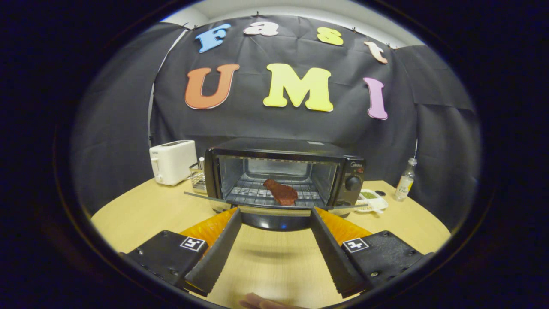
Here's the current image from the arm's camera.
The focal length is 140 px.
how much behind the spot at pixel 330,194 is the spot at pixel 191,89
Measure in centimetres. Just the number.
27.8
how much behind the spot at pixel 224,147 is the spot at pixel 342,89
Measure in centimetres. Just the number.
33.0
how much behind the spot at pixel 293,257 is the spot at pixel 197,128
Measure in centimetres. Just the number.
42.1
